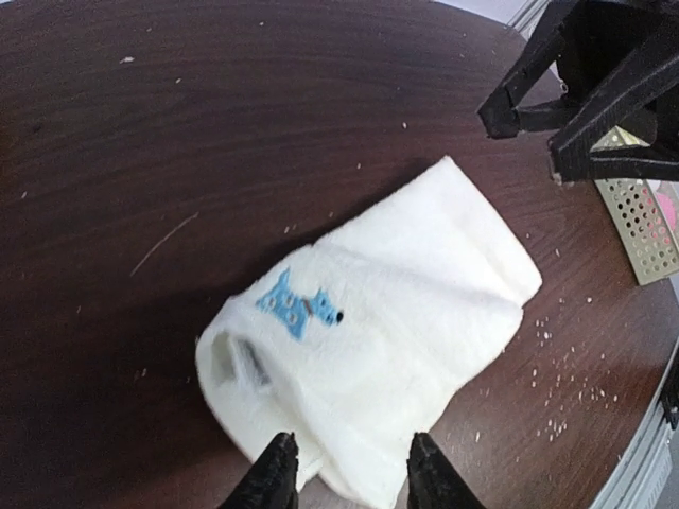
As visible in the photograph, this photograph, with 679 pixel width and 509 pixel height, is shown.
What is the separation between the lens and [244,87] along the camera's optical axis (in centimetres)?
25.5

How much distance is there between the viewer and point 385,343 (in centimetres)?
20.8

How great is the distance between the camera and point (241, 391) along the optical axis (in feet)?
0.511

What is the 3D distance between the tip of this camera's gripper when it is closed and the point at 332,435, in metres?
0.082

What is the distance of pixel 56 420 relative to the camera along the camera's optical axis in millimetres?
131

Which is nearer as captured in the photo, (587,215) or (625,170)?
(625,170)

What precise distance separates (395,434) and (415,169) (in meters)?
0.207

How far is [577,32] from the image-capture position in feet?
0.372

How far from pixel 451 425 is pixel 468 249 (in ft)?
0.427

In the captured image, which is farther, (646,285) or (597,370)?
(646,285)

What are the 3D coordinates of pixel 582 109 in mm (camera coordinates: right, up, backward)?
(78, 52, -94)

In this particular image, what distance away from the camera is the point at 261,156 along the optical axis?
9.33 inches

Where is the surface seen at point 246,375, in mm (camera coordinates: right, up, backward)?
(-47, -51, -156)

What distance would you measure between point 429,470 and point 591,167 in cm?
10.8

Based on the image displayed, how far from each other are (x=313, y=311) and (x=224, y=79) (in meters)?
0.202

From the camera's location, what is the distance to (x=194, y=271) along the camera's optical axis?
0.192 metres

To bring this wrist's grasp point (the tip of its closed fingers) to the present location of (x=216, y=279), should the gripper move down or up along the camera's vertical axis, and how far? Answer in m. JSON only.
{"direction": "up", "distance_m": 0.045}

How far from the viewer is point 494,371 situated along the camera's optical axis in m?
0.247

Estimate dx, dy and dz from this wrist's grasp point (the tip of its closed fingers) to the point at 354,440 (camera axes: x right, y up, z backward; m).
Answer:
(0.002, -0.040, -0.081)

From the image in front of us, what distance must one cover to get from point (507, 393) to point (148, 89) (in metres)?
0.362

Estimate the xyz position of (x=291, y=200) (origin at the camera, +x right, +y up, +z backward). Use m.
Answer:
(-0.038, 0.043, -0.233)

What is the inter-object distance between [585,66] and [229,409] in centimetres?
23.4

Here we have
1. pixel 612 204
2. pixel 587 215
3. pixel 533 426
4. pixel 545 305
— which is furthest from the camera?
pixel 612 204

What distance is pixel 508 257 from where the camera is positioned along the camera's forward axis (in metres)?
0.273

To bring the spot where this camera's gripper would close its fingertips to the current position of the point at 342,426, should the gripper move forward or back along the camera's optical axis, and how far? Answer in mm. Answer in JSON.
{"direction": "forward", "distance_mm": 81}

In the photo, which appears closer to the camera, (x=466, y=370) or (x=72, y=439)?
(x=72, y=439)

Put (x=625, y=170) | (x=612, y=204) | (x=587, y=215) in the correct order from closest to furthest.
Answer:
(x=625, y=170)
(x=587, y=215)
(x=612, y=204)
